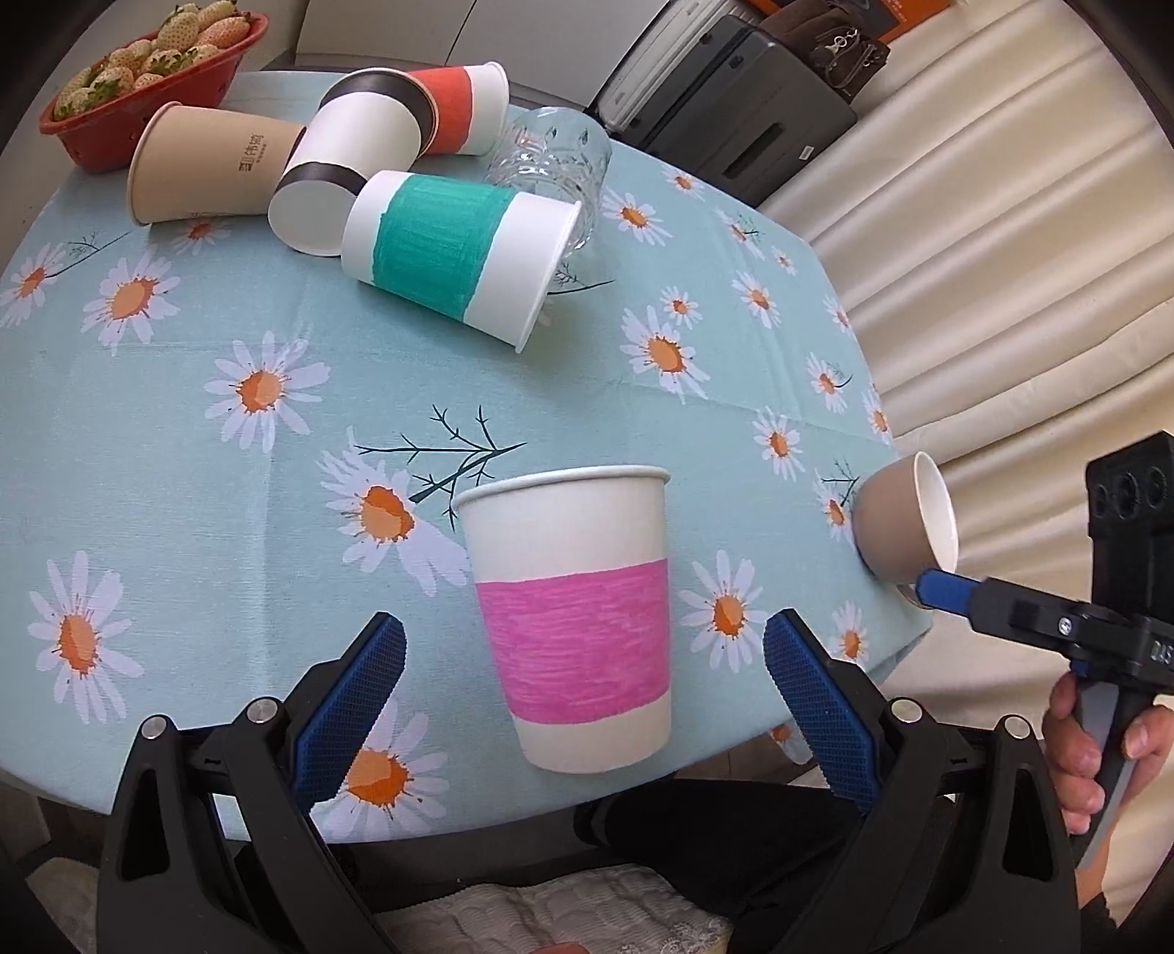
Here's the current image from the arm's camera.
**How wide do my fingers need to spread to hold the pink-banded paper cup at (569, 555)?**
5.6 centimeters

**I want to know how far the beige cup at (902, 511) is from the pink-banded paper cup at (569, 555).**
27.3 centimeters

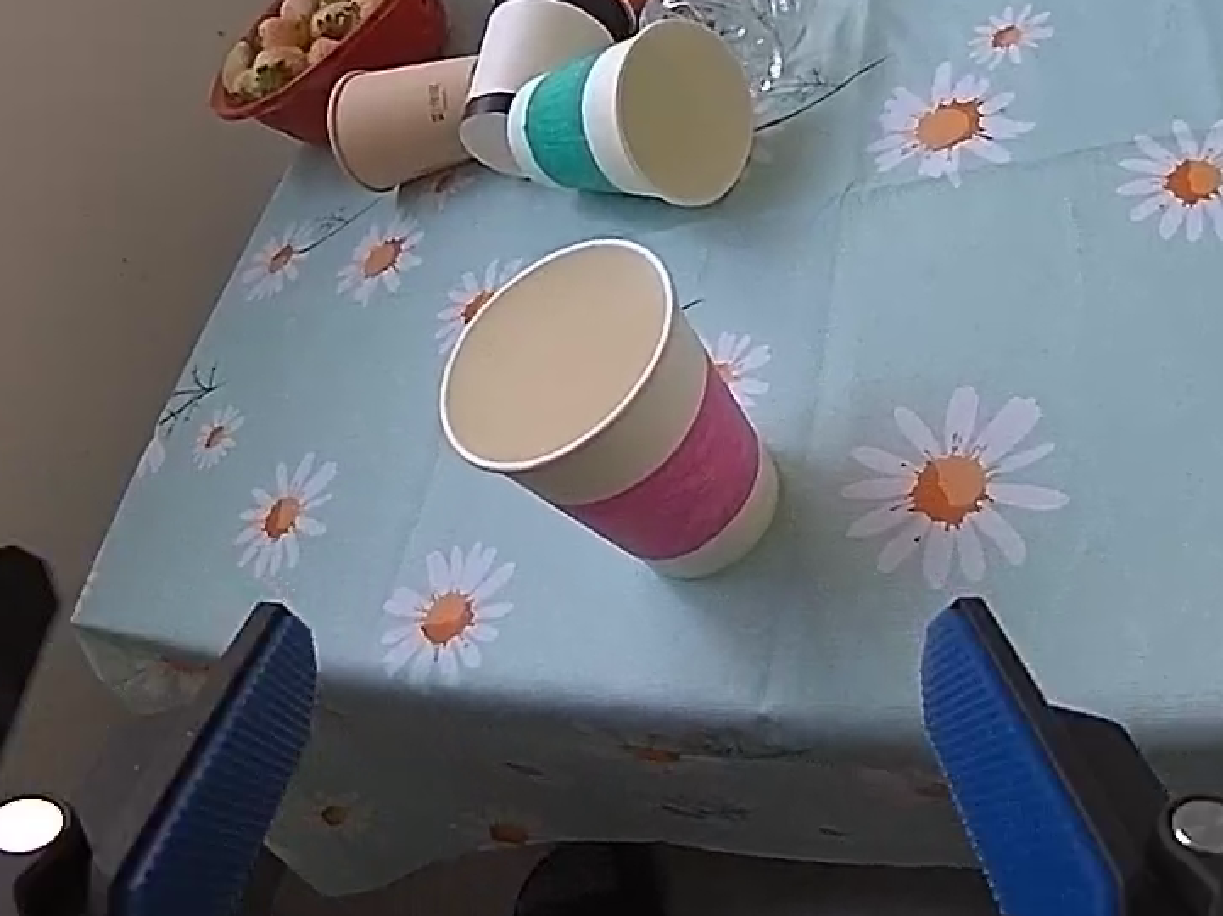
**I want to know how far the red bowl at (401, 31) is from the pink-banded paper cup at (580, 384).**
39.6 centimeters

